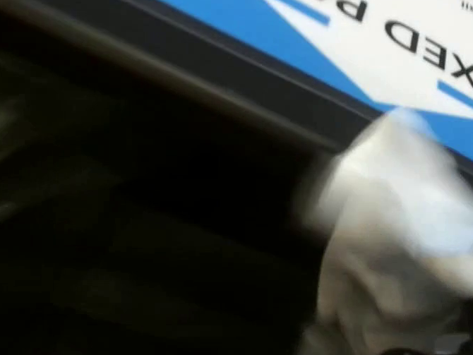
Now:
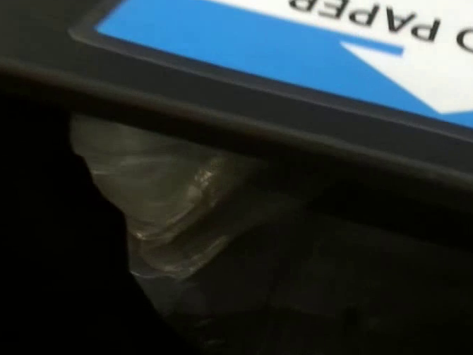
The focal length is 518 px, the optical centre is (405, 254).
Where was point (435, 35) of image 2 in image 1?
[362, 16]
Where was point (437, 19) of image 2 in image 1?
[364, 1]
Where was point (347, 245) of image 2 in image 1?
[162, 243]
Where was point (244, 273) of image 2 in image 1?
[22, 259]
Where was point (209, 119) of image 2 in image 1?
[56, 25]
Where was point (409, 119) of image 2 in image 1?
[337, 97]
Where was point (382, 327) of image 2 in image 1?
[194, 343]
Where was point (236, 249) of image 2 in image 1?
[19, 226]
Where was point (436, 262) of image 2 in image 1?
[266, 276]
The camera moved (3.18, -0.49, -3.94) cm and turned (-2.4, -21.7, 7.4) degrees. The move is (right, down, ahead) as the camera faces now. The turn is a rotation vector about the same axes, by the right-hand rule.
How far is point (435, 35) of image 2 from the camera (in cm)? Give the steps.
Same point in image 1: (362, 16)
Lens distortion: small
Without the rotation = (362, 16) rotated by (2.4, 21.7, -7.4) degrees = (529, -24)
Shift in x = 529 − 435 = 94 px
Pixels from centre = 529 − 405 = 124 px
Depth = (focal length × move right − pixels from centre × move ahead) / shift = (518 × 3.18 − 124 × (-3.94)) / 94 = (1647.24 − (-488.56)) / 94 = 2135.8 / 94 = 22.7 cm
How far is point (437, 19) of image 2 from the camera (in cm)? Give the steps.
Same point in image 1: (364, 1)
Lens distortion: small
Without the rotation = (364, 1) rotated by (2.4, 21.7, -7.4) degrees = (529, -40)
Shift in x = 529 − 437 = 92 px
Pixels from centre = 529 − 405 = 124 px
Depth = (focal length × move right − pixels from centre × move ahead) / shift = (518 × 3.18 − 124 × (-3.94)) / 92 = (1647.24 − (-488.56)) / 92 = 2135.8 / 92 = 23.2 cm
